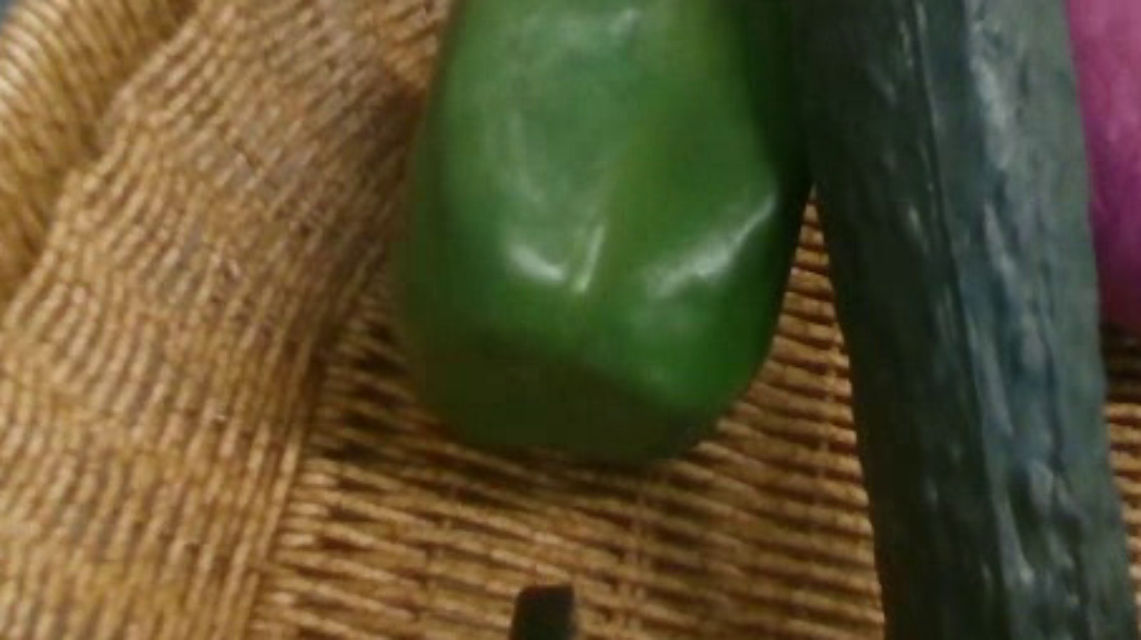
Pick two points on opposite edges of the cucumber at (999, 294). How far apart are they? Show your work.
True size ≈ 3.4 cm
Endpoints: (839, 315), (1094, 283)
Size in pixels = √((1094 − 839)² + (315 − 283)²) = 257 px
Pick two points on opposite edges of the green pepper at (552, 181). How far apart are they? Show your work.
True size ≈ 6.1 cm
Endpoints: (411, 153), (796, 230)
Size in pixels = √((796 − 411)² + (230 − 153)²) = 393 px
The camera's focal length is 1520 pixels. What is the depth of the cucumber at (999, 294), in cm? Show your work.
Distance from the camera = focal length × true size / size in pixels = 1520 × 3.4 / 257 = 20.1 cm
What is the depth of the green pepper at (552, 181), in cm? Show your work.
Distance from the camera = focal length × true size / size in pixels = 1520 × 6.1 / 393 = 23.6 cm
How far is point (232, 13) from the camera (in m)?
0.256
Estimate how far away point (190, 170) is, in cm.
25.3
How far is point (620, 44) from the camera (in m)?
0.238
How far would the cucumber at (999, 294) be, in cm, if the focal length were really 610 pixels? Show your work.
Distance from the camera = focal length × true size / size in pixels = 610 × 3.4 / 257 = 8.1 cm
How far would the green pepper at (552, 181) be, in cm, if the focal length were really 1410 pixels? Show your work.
Distance from the camera = focal length × true size / size in pixels = 1410 × 6.1 / 393 = 21.9 cm
